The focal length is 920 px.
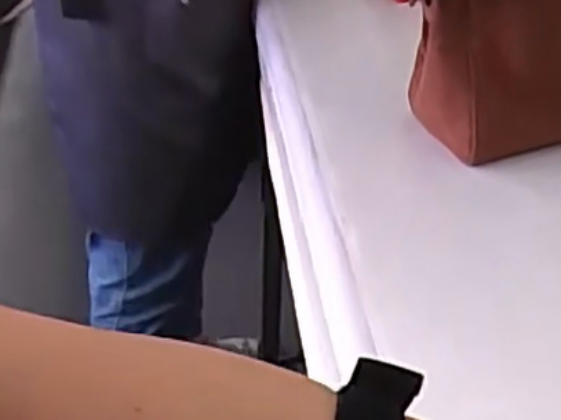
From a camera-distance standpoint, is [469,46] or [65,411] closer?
[65,411]

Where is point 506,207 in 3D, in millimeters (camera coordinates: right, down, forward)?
(198, -3, 794)

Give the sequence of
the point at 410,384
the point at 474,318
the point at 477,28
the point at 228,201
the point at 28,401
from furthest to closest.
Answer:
the point at 228,201, the point at 474,318, the point at 477,28, the point at 410,384, the point at 28,401

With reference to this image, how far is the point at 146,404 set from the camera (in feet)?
0.835

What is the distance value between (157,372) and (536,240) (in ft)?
1.928

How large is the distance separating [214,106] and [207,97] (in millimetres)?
15

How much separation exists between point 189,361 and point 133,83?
0.883 m

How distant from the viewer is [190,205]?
145.3cm

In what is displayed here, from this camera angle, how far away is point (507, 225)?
797mm

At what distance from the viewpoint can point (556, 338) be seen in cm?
79.0

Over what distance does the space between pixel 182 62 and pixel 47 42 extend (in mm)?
184

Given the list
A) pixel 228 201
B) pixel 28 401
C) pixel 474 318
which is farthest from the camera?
pixel 228 201

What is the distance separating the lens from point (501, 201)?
0.795 m

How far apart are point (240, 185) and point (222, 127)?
0.838ft

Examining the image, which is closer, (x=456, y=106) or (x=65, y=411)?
(x=65, y=411)

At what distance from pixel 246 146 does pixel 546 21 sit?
1.699ft

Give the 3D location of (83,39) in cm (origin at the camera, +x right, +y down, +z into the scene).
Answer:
(-23.4, -20.5, 110.7)

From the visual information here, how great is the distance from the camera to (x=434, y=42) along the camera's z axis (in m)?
0.760

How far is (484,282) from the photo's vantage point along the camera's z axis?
0.823 m

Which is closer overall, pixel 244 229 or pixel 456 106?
pixel 456 106

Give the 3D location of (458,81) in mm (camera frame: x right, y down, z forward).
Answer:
(150, -108, 765)

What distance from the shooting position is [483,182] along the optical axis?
79.2cm

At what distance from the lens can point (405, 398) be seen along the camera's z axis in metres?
0.290
